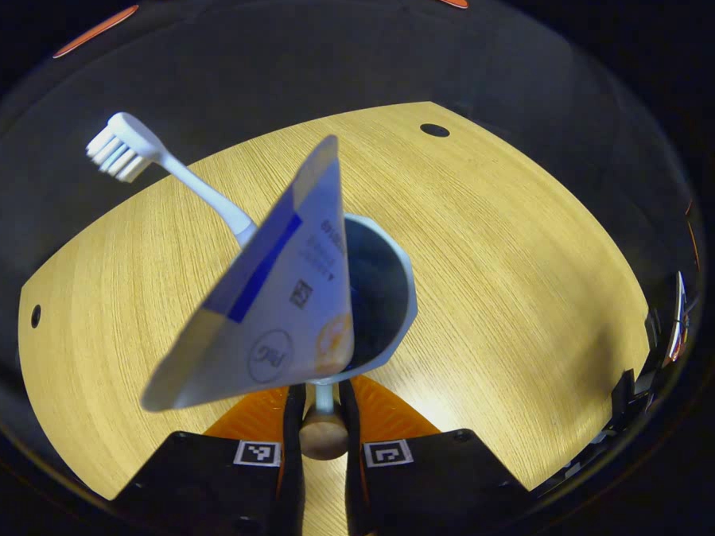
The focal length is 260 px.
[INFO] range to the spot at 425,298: 23.6 centimetres
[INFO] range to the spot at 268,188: 30.2 centimetres
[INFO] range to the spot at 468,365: 20.4 centimetres
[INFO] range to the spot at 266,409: 8.6 centimetres
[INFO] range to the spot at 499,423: 17.4 centimetres
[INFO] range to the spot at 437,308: 23.1 centimetres
